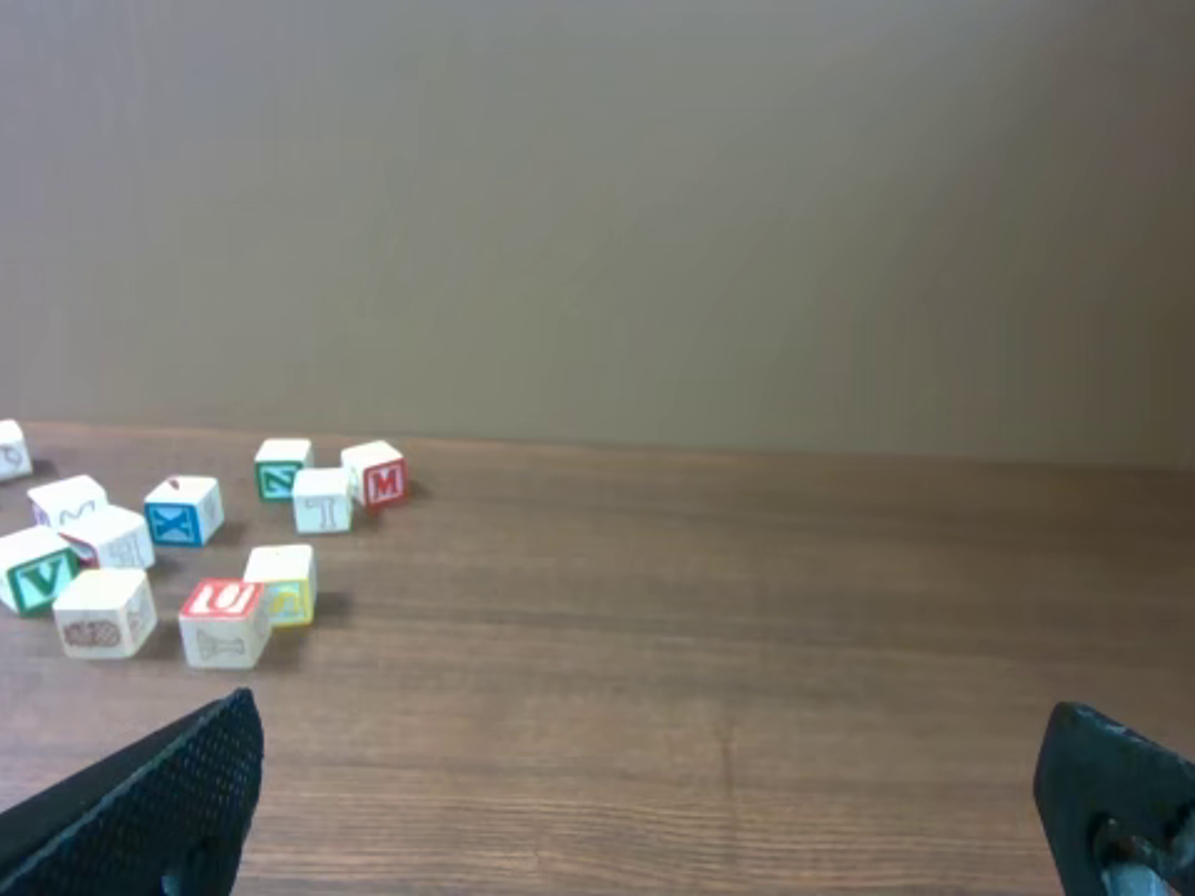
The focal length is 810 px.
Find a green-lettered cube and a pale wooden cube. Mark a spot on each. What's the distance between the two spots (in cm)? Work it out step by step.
Green-lettered cube: at (28, 561), depth ~ 39.6 cm
Pale wooden cube: at (105, 618), depth ~ 36.9 cm
Difference in the image plane ~ 6.1 cm
Depth difference = 39.6 - 36.9 = 2.7 cm
Straight-line distance = sqrt(difference in the image plane**2 + depth difference**2) = sqrt(6.1**2 + 2.7**2) = 6.7 cm
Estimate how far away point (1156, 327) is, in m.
0.634
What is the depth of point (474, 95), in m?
0.539
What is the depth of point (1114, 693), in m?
0.413
